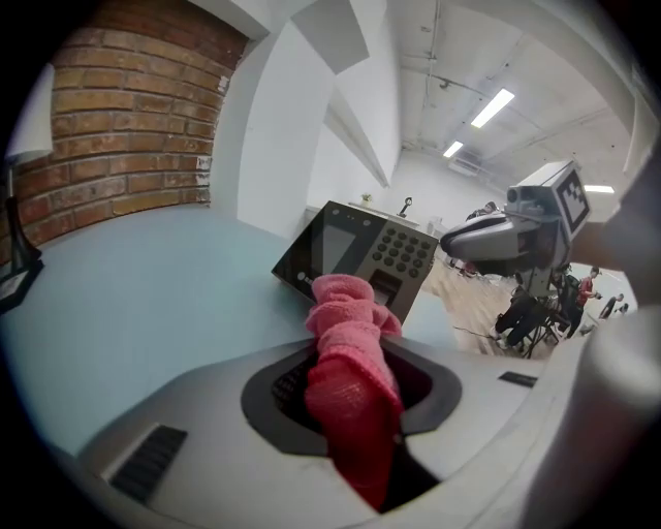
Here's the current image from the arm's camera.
<question>What distance separates the spot at (x=442, y=216) from the spot at (x=285, y=177) in centimetres?</question>
<answer>479.8 centimetres</answer>
<question>Would the spot at (x=362, y=213) be farther from the viewpoint than the spot at (x=442, y=216)? Reply YES or NO.</question>
<answer>NO</answer>
<question>depth from camera for the spot at (x=334, y=125)
Use centimetres.</question>
<answer>100.3 centimetres</answer>
<question>Which is the closer of the two, the spot at (x=362, y=173) or the spot at (x=199, y=232)?</question>
<answer>the spot at (x=199, y=232)</answer>
<question>Say how far the spot at (x=362, y=173) is from the spot at (x=334, y=125). Use centimetres.</question>
<answer>109.1 centimetres</answer>
<question>distance camera the spot at (x=302, y=154)
Use centimetres.</question>
<answer>59.7 centimetres</answer>
<question>The spot at (x=302, y=154) from the spot at (x=362, y=213), distance in centimetres?</question>
<answer>61.1 centimetres</answer>
